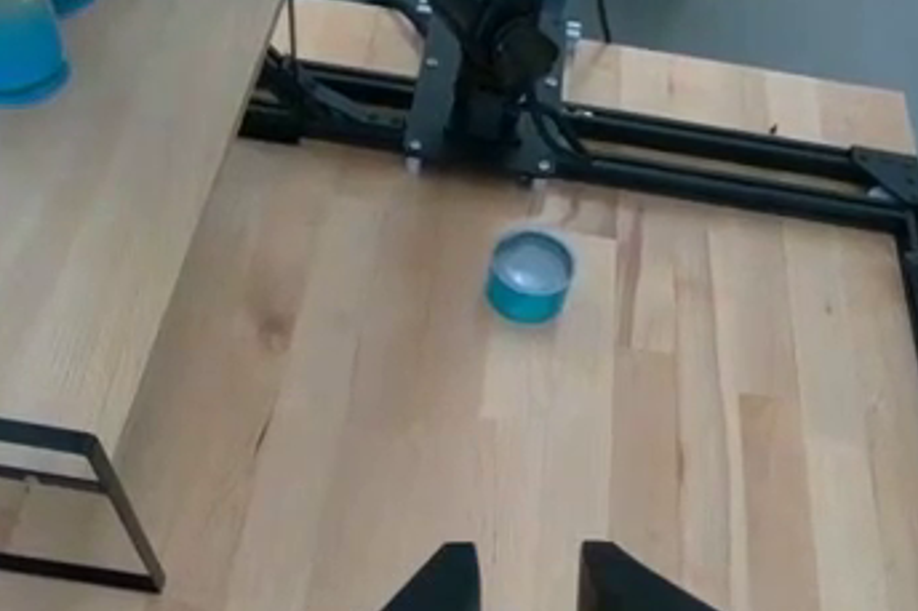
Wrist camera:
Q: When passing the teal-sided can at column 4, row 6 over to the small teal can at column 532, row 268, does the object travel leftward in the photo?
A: No.
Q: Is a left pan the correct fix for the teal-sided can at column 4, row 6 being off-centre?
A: Yes.
